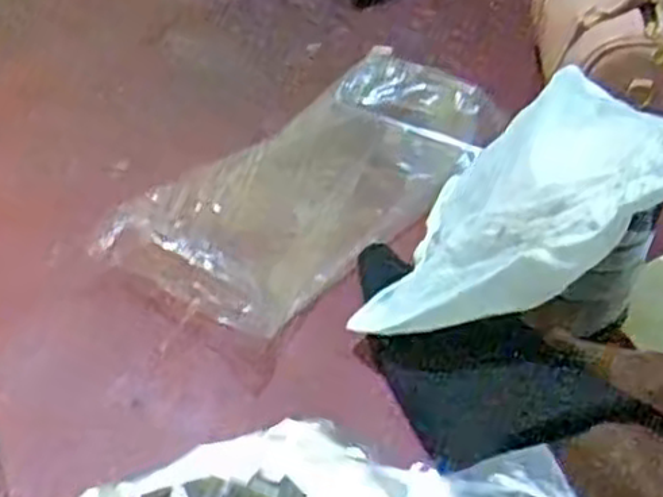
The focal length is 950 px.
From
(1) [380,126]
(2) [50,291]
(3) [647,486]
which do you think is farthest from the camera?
(1) [380,126]

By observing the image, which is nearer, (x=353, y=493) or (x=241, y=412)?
(x=353, y=493)

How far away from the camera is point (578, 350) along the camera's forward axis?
0.65 m

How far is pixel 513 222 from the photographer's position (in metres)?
0.66

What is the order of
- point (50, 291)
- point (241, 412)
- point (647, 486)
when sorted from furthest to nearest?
point (50, 291), point (241, 412), point (647, 486)

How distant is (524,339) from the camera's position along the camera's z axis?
2.226 feet

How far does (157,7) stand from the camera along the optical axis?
118.7 cm

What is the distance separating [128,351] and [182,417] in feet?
0.24

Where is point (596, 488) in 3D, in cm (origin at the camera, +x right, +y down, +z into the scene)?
(16.9, 15.3, 59.8)

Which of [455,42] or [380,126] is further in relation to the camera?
[455,42]

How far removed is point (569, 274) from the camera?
0.63m

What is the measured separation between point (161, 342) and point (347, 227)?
0.22 meters

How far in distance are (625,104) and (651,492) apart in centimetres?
31.0

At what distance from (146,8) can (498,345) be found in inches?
28.24

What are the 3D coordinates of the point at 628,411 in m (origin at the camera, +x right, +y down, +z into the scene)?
(0.194, 0.106, 0.610)

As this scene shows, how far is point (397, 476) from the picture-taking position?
2.026 feet

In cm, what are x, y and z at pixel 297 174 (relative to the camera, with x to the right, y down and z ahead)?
(-3.1, -6.8, 88.0)

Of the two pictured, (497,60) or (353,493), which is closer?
(353,493)

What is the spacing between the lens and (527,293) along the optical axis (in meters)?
0.65

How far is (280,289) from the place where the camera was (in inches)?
31.54

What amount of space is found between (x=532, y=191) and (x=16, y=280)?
1.401 ft

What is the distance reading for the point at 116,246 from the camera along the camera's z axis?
79.6cm

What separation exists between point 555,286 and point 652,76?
319mm
